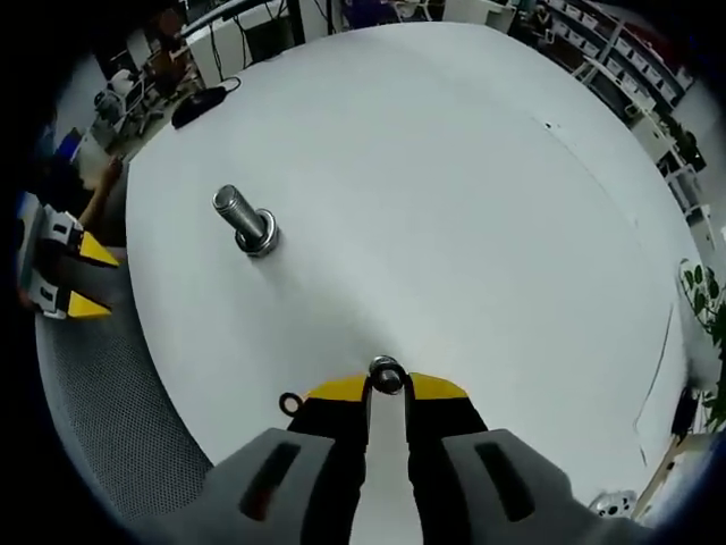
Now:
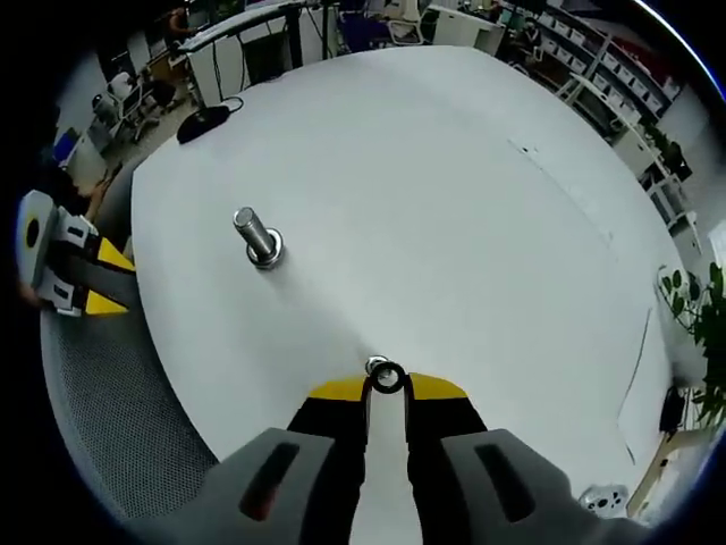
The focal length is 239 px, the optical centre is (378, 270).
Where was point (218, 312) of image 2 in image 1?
[208, 306]
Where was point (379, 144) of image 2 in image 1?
[387, 115]
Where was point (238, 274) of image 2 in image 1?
[230, 263]
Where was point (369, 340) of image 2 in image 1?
[373, 336]
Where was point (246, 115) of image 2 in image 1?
[243, 93]
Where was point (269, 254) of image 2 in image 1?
[260, 239]
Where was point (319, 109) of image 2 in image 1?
[321, 82]
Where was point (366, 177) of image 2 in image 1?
[373, 150]
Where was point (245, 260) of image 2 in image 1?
[235, 247]
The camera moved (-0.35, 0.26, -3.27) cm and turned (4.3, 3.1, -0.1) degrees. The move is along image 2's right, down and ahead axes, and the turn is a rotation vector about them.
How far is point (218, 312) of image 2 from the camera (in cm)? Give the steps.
Match in image 1: (208, 306)
Lens distortion: too large to triangulate
Depth ≈ 19.3 cm
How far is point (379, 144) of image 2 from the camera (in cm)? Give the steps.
Match in image 1: (387, 115)
Lens distortion: too large to triangulate
Depth ≈ 28.5 cm
